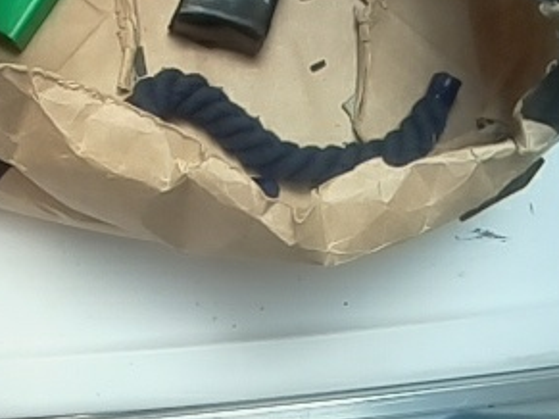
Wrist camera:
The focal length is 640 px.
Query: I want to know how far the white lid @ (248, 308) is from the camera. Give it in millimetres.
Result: approx. 281 millimetres
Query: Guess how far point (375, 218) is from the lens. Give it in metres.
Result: approx. 0.196 metres
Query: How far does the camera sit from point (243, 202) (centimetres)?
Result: approx. 18.3 centimetres
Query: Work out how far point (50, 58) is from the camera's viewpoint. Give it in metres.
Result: approx. 0.278 metres
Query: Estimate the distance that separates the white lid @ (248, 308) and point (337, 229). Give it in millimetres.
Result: approx. 100 millimetres
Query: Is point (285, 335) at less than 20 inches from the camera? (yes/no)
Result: yes
